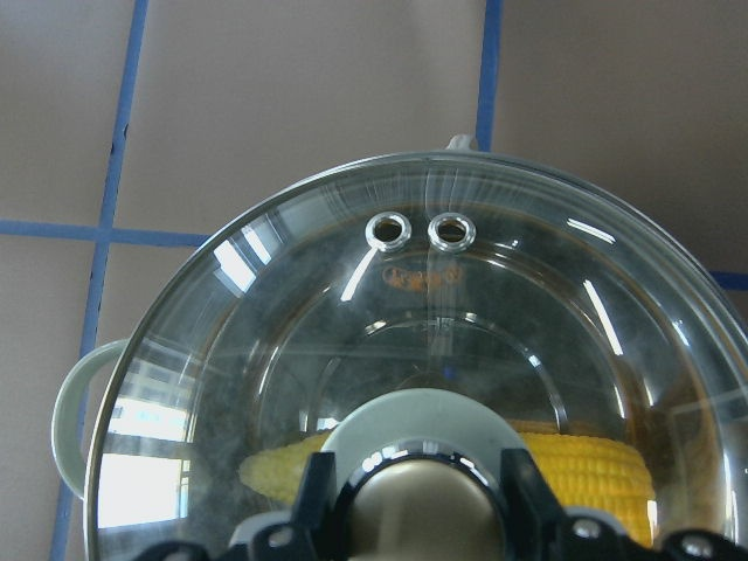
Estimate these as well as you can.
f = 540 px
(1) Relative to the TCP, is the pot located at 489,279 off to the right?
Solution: yes
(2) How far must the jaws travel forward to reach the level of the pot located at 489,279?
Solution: 7 cm
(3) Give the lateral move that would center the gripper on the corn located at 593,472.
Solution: 7 cm to the right
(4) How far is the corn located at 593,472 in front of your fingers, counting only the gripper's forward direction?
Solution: 4 cm
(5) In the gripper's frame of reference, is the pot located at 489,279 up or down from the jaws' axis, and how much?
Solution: 5 cm up
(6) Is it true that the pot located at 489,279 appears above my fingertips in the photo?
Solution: yes
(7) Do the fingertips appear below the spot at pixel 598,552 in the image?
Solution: no
